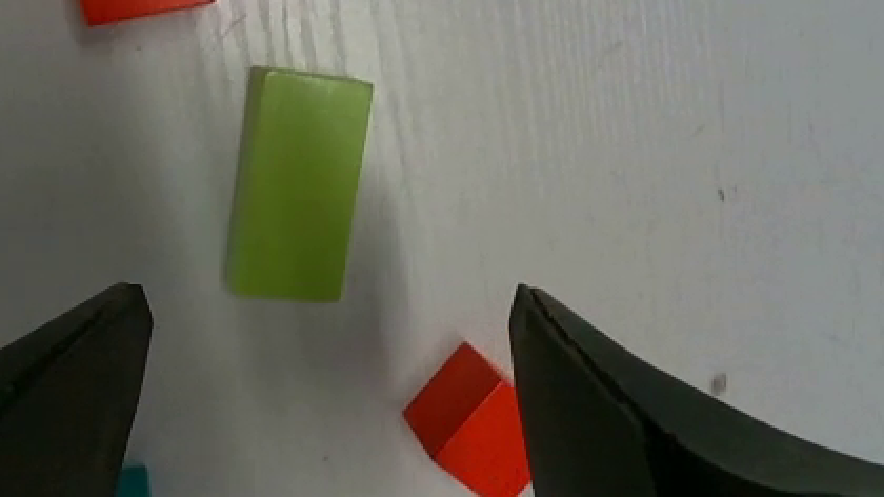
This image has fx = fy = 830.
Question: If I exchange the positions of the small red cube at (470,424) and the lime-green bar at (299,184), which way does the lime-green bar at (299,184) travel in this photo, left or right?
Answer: Right

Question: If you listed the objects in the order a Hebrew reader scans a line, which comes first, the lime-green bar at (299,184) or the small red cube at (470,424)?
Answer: The small red cube

